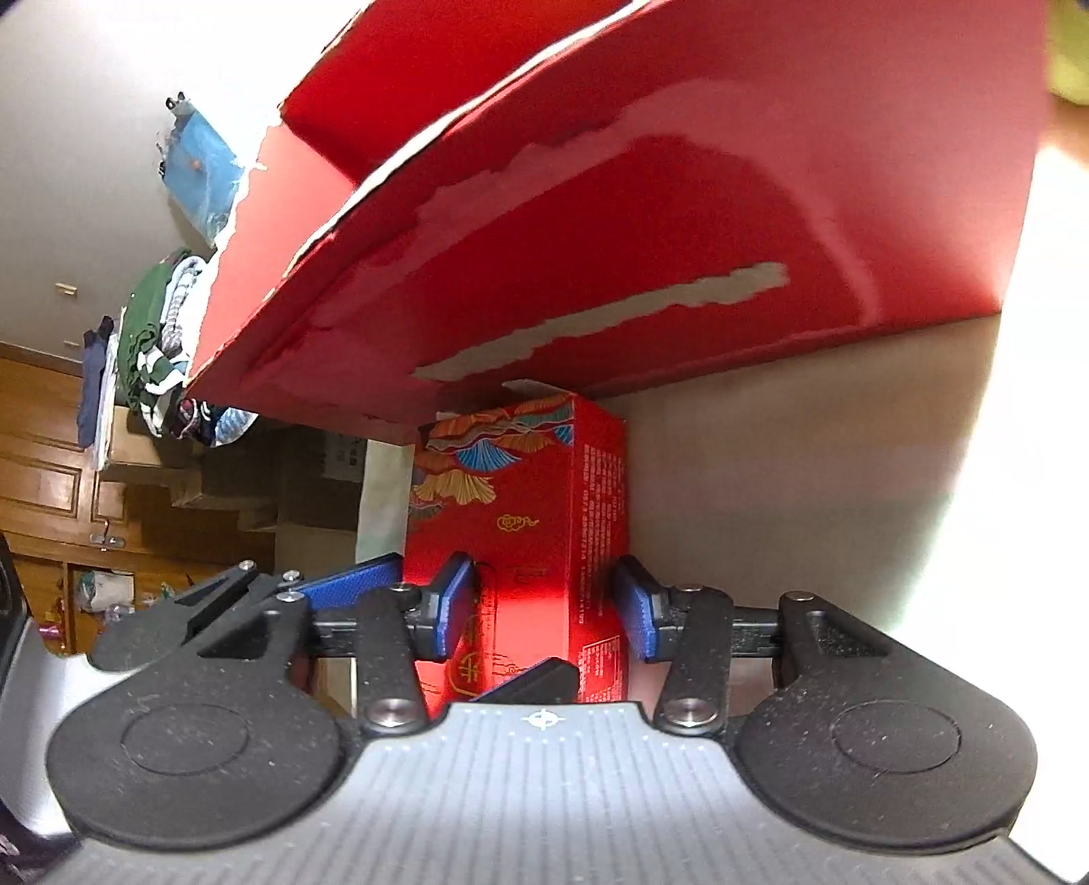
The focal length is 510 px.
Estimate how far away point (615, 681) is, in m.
0.144
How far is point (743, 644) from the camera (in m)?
0.087
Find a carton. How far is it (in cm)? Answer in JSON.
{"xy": [681, 237], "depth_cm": 9.4}
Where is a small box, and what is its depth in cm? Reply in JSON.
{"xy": [504, 491], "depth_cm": 14.6}
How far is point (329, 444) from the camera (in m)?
1.248
